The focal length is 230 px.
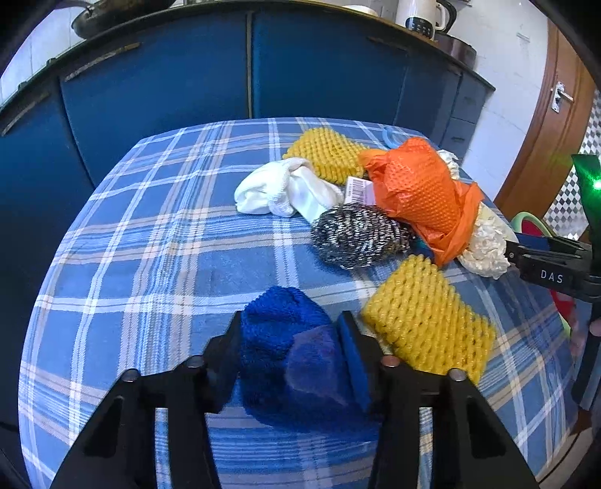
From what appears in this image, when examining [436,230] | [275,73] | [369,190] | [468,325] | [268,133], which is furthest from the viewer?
[275,73]

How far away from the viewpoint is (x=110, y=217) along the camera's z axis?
181 millimetres

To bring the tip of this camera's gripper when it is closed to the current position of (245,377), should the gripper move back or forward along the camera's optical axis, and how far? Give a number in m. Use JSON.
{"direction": "back", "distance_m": 0.043}

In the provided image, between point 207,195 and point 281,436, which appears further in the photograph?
point 207,195

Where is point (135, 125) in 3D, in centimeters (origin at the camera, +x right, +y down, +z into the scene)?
(-30.9, -25.3, 31.3)

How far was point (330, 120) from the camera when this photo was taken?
1.139 ft

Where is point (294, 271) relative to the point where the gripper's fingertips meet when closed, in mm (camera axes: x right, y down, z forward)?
(-1, -25, 20)

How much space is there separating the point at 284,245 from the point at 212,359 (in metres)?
0.101

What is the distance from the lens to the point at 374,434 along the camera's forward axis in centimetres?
7.1

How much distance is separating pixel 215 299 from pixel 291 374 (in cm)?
7.3

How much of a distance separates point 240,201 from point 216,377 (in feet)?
0.445

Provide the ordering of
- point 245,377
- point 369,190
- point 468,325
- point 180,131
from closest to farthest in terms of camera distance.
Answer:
point 245,377
point 468,325
point 369,190
point 180,131

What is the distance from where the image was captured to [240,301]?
135 mm

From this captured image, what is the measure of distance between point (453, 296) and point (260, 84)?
0.490 metres

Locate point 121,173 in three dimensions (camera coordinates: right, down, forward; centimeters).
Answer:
(-24.0, -11.5, 23.8)

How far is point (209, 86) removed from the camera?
1.101 feet

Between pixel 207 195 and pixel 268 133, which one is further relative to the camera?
pixel 268 133

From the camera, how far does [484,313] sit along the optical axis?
5.10 inches

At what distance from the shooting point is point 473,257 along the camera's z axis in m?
0.143

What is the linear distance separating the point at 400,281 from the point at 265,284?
82 millimetres

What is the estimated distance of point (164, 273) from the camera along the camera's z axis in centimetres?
14.4

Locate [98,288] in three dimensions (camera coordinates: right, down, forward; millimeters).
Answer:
(-153, 25, 130)

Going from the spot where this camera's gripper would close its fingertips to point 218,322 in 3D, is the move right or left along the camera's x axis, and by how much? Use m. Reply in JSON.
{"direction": "left", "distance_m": 0.044}

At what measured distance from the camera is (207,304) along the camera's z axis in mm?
132

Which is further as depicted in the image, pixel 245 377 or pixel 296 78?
pixel 296 78

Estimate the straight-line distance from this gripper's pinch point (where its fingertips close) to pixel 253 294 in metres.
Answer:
0.029

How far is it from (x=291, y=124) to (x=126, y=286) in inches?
12.53
